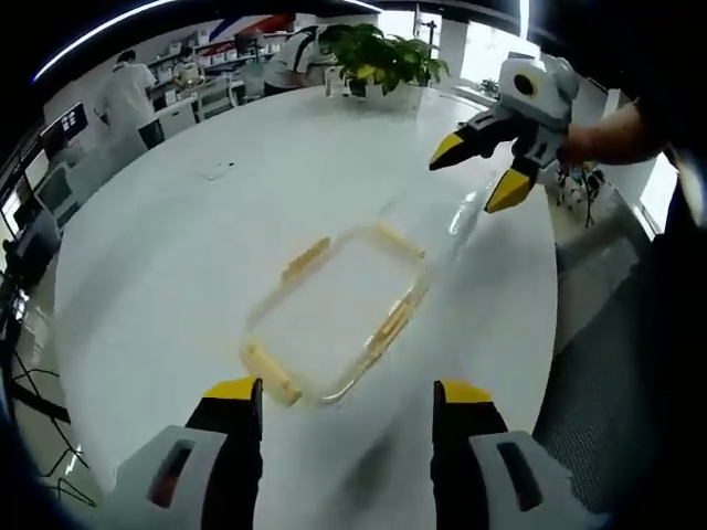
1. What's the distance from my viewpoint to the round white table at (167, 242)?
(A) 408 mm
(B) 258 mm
(B)
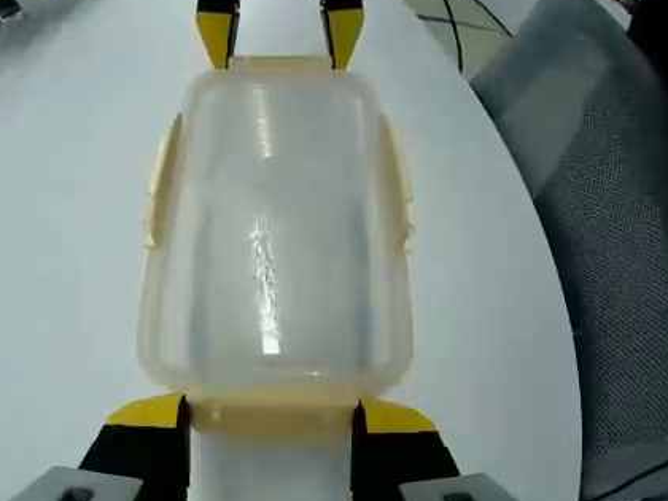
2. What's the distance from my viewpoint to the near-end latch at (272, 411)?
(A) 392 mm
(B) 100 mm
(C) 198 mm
(B)
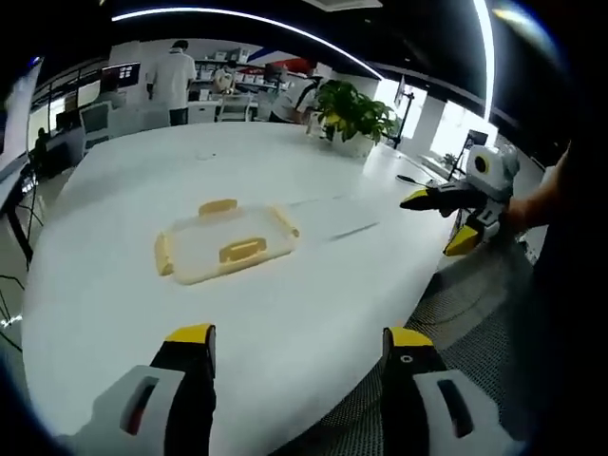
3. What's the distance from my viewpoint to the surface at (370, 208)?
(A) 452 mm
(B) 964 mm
(A)
